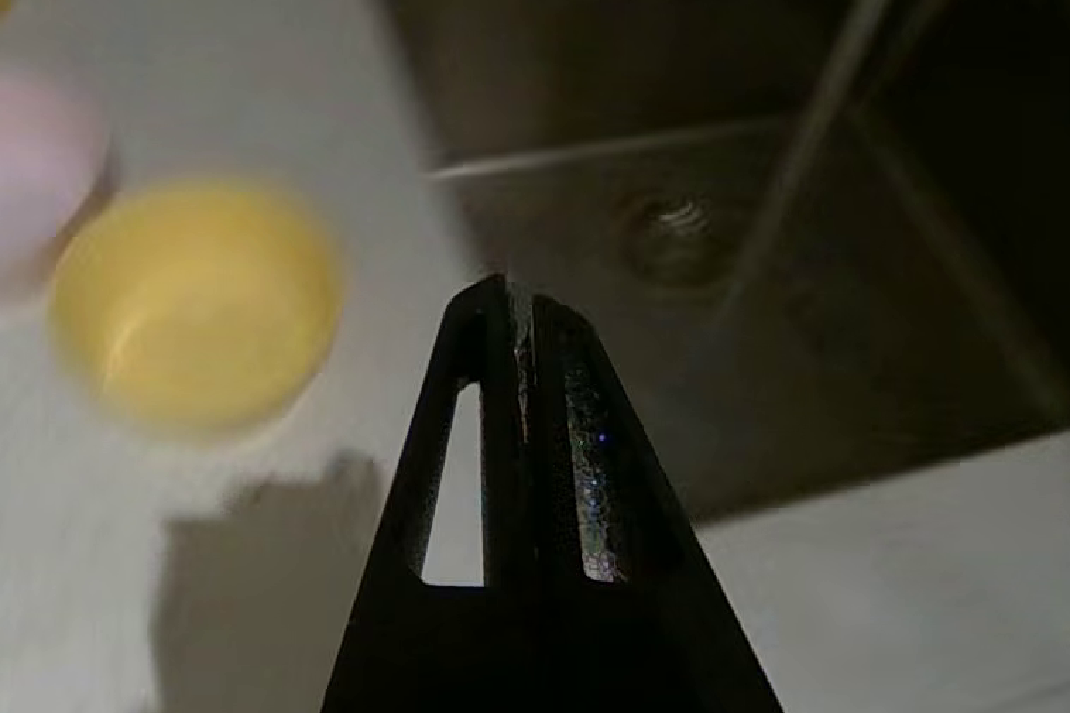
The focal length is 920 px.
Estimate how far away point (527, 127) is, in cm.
75.9
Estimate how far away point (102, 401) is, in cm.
41.1
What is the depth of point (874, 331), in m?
0.739
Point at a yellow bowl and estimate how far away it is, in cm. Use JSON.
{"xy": [195, 277], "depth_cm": 44.5}
